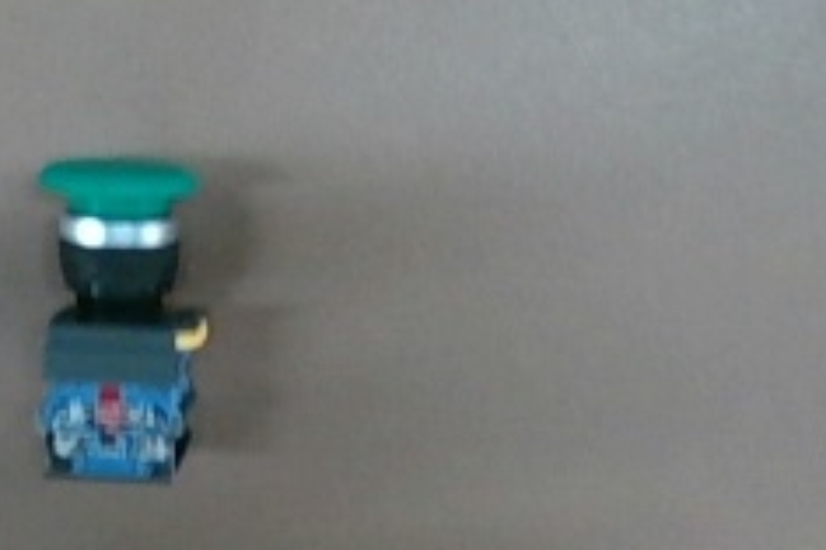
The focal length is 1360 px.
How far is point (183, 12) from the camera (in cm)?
34.3
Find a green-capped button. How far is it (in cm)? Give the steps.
Position in the image: (117, 190)
Edge pixels: (47, 189), (197, 189)
Apparent span = 197 - 47 = 150 px
True span ≈ 3.6 cm
Distance = focal length · true span / apparent span = 1360 · 3.6 / 150 = 32.6 cm
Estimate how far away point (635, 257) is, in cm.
35.9
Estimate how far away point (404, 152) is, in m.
0.352
